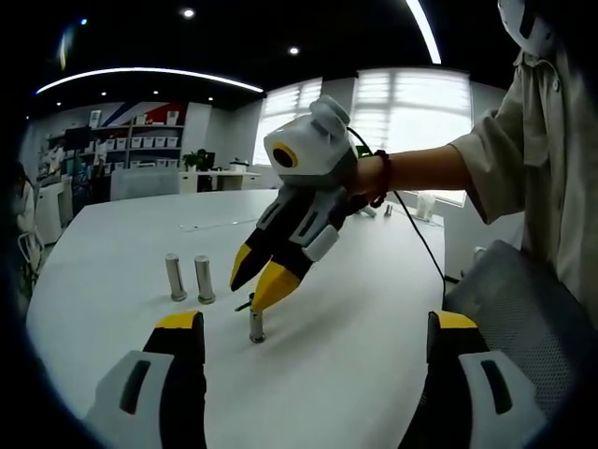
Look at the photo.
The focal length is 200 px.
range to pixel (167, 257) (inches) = 7.9
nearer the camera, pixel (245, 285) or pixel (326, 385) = pixel (326, 385)
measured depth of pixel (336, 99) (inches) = 104.1
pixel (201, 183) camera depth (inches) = 125.8
